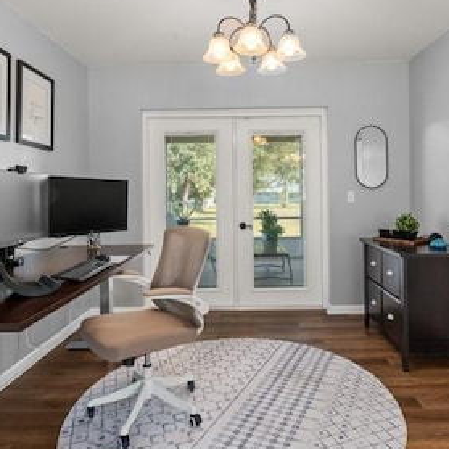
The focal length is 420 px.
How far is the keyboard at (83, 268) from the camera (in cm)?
223.6
